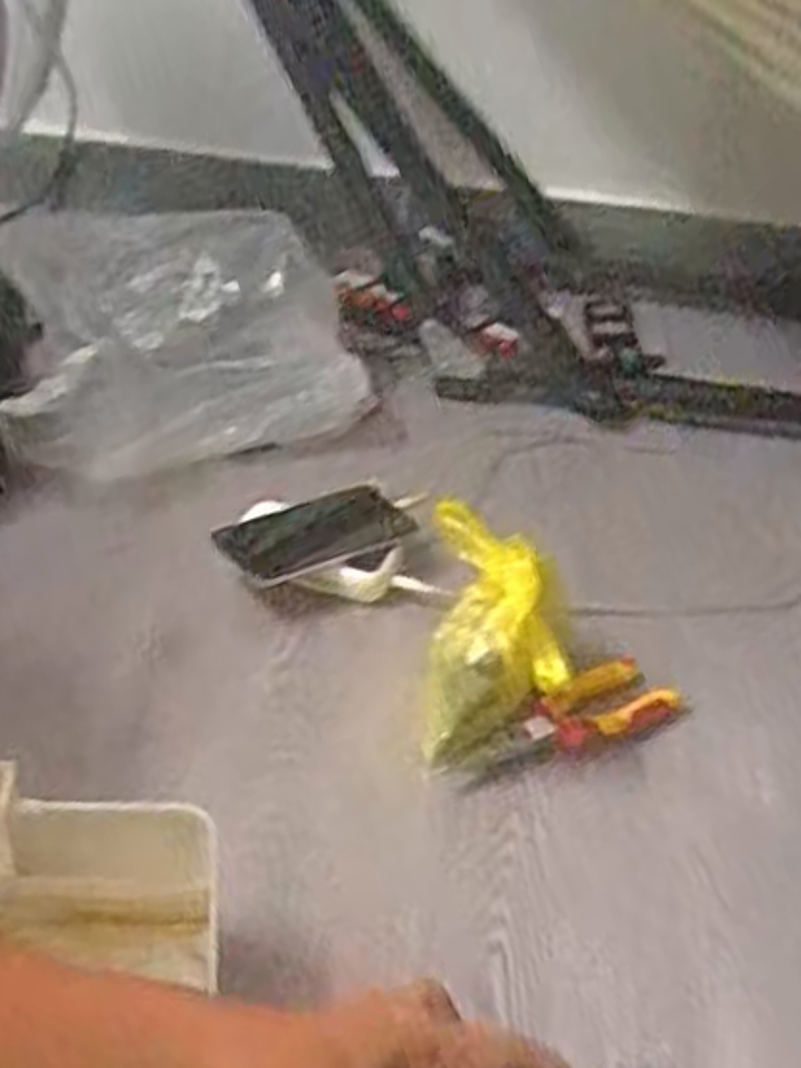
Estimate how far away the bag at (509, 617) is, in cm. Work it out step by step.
Opposite edges: (456, 499), (446, 769)
Actual span across the line of sight ≈ 18.0 cm
Span in the image = √((456 - 446)² + (769 - 499)²) = 270 px
Focal length ≈ 1260 px
Depth = focal length × actual span / span in the image = 1260 × 18.0 / 270 = 84.0 cm
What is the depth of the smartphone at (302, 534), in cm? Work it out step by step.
Opposite edges: (222, 555), (412, 503)
Actual span across the line of sight ≈ 15.3 cm
Span in the image = √((412 - 222)² + (555 - 503)²) = 197 px
Depth = focal length × actual span / span in the image = 1260 × 15.3 / 197 = 97.9 cm
